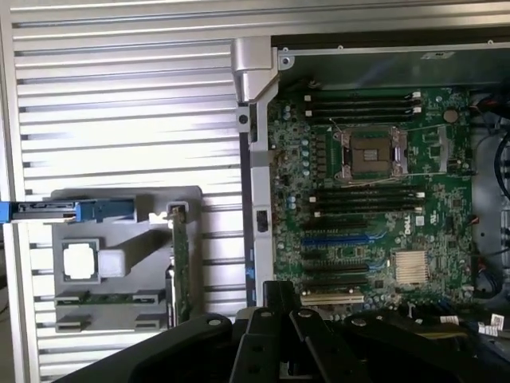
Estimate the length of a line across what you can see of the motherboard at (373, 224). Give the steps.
True span ≈ 30.3 cm
Opposite edges: (368, 90), (377, 307)
Span in pixels = √((377 - 368)² + (307 - 90)²) = 217 px
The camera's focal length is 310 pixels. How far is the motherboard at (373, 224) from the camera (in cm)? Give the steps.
Distance from the camera = focal length × true span / span in pixels = 310 × 30.3 / 217 = 43.3 cm
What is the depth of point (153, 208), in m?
0.454
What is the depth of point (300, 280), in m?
0.440
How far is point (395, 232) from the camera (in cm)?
43.7
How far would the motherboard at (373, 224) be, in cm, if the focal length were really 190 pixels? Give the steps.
Distance from the camera = focal length × true span / span in pixels = 190 × 30.3 / 217 = 26.5 cm
